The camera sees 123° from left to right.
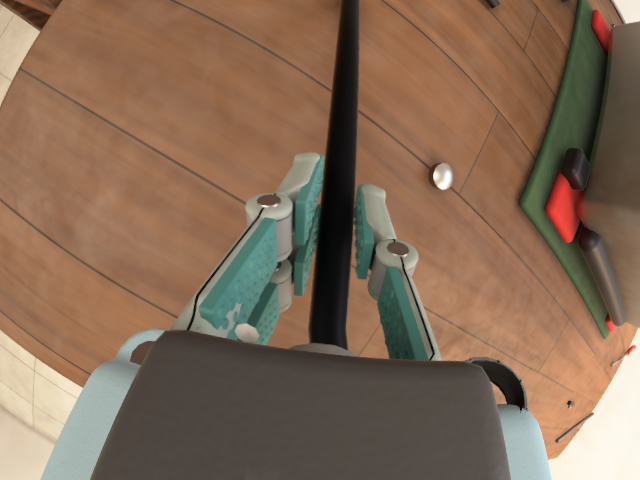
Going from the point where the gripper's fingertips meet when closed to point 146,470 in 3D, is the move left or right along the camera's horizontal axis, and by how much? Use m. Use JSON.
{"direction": "left", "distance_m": 0.019}

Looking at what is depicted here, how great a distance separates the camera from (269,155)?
25.3 cm

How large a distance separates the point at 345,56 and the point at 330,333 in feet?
0.583

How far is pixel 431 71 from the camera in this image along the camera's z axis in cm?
27.3

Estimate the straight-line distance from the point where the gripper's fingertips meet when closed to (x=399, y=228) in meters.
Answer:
0.184

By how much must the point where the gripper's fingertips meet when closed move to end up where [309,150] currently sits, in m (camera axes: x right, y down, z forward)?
(-0.017, -0.070, 0.129)

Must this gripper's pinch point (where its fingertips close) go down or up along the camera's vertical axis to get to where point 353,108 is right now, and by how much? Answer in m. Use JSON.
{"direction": "up", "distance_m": 0.068}

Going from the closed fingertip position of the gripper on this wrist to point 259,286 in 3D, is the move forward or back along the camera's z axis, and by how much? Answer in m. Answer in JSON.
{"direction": "back", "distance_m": 0.050}

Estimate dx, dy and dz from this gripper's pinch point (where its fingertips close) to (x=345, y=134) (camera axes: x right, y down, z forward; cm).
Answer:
(0.7, -4.8, 2.6)

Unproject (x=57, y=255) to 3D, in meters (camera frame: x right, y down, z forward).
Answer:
(-0.260, 0.015, 0.216)

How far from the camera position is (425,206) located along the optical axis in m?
0.303

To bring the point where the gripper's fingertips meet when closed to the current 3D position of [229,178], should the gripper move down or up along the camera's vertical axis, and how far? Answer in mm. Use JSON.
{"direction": "up", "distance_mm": 43}

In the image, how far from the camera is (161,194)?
0.774 ft

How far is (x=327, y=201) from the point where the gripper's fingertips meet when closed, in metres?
0.018

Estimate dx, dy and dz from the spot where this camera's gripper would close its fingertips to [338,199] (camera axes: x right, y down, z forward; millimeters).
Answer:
(2, -9, 14)

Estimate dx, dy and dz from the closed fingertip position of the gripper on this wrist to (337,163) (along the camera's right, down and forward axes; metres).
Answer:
(0.002, -0.029, 0.020)

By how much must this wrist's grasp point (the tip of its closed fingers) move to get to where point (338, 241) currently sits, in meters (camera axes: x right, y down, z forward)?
(0.001, 0.011, 0.007)

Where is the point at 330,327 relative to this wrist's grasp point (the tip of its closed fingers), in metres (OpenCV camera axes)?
(-0.003, 0.049, -0.005)
